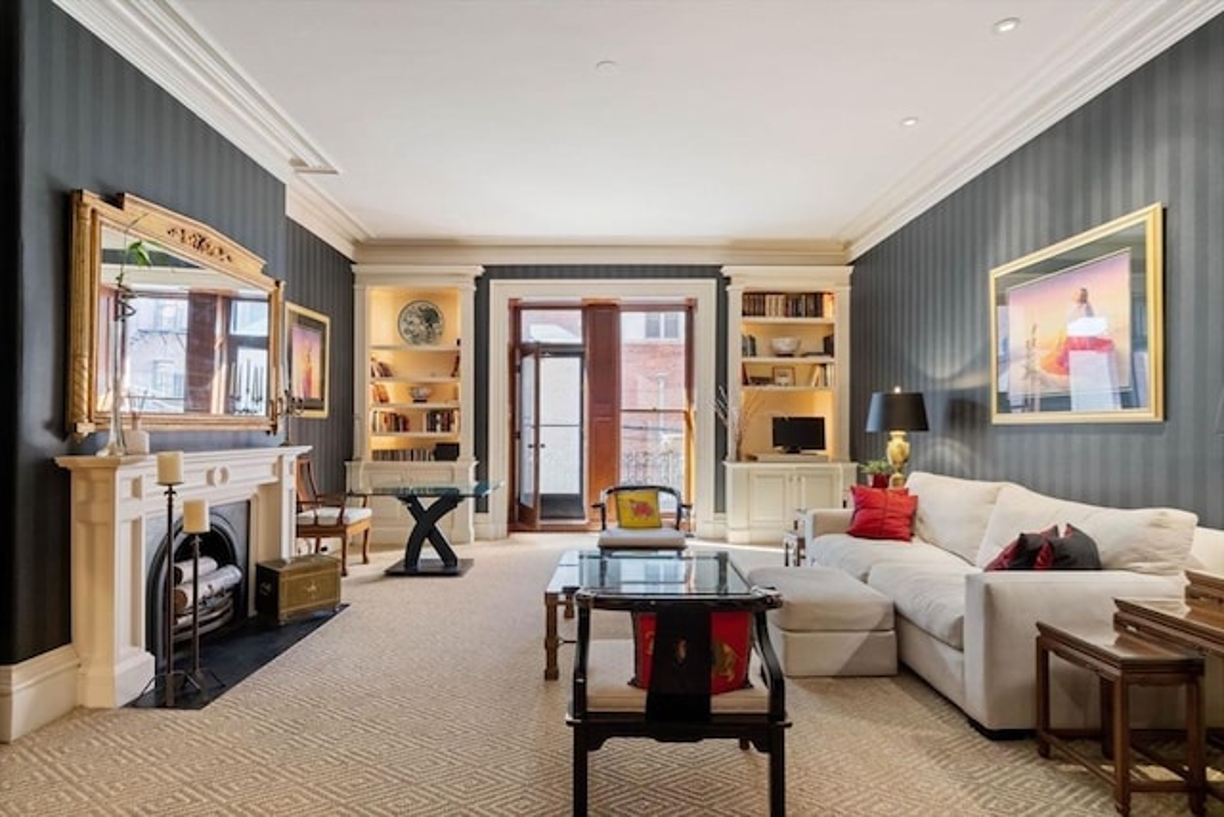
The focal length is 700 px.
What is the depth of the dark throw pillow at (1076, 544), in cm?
290.2
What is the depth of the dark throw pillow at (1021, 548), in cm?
302.9
